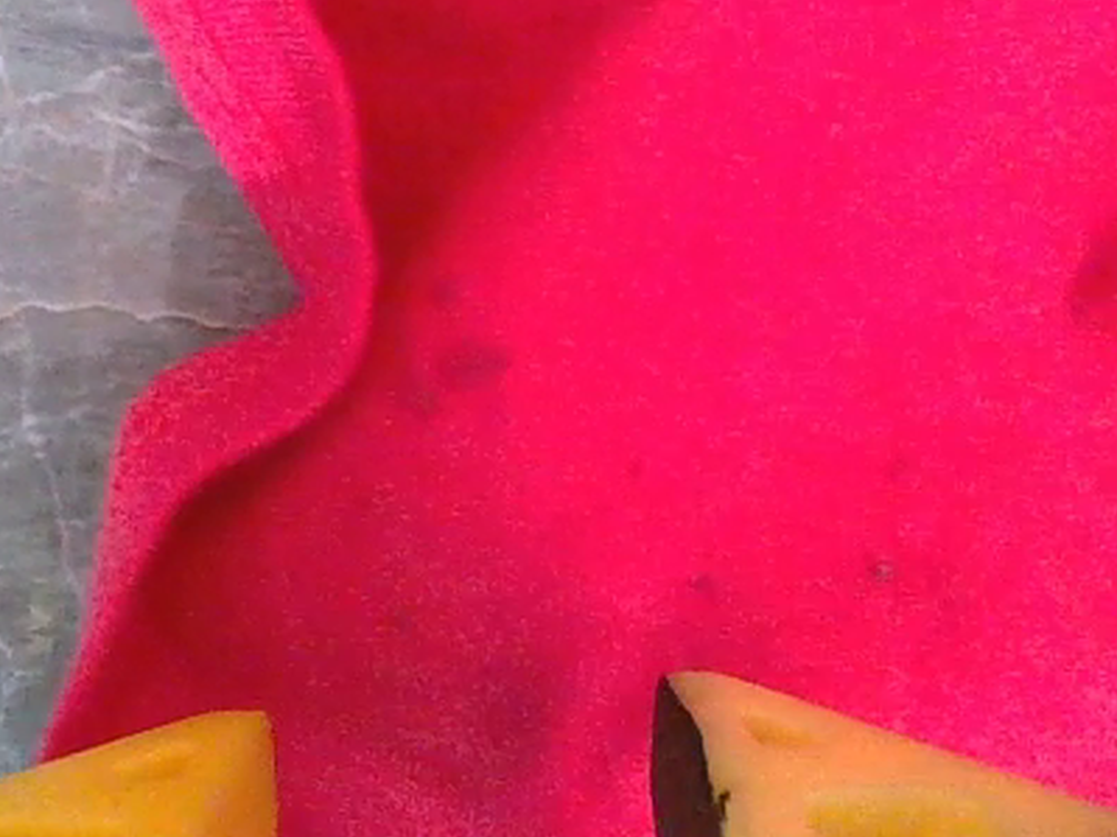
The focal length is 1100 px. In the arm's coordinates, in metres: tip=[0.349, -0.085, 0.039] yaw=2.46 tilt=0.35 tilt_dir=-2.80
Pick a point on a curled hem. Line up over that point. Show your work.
Curled hem: at (253, 130)
Going straight down, the gripper lands at: (427, 635)
Offset right in the picture ~ -0.015 m
Offset up in the picture ~ 0.052 m
Picture right, in the arm's axes = (cos(yaw), sin(yaw)) = (cos(2.46), sin(2.46)) = (-0.777, 0.630)
Picture up, in the arm's axes = (-sin(yaw), cos(yaw)) = (-0.630, -0.777)
Move = offset right * picture right + offset up * picture up = -0.015 * (-0.777, 0.630) + 0.052 * (-0.630, -0.777) = (-0.021, -0.050) m
Goal = tip + move = (0.349, -0.085) + (-0.021, -0.050) = (0.328, -0.135) m
Distance to move = sqrt((-0.021)**2 + (-0.050)**2) = 0.054 m
Lined up to begin with (within 0.02 m)? 0.054 >= 0.02, so no
